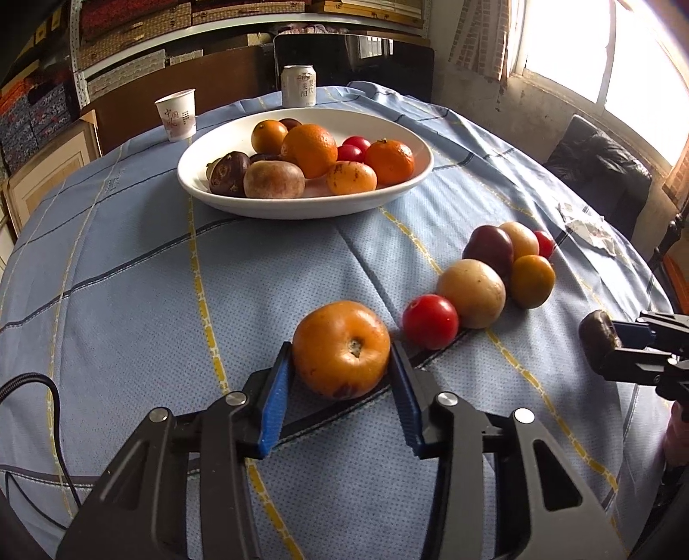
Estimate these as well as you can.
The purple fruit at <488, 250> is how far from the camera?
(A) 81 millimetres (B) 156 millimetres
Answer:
(B)
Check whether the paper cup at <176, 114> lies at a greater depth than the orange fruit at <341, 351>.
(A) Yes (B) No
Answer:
(A)
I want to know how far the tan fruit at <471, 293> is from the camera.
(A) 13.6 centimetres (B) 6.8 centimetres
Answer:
(A)
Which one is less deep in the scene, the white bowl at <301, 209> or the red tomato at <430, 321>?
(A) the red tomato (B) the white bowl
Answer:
(A)
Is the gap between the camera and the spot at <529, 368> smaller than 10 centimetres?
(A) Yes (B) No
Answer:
(B)
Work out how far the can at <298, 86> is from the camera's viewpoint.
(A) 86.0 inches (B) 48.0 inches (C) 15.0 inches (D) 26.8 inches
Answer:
(C)
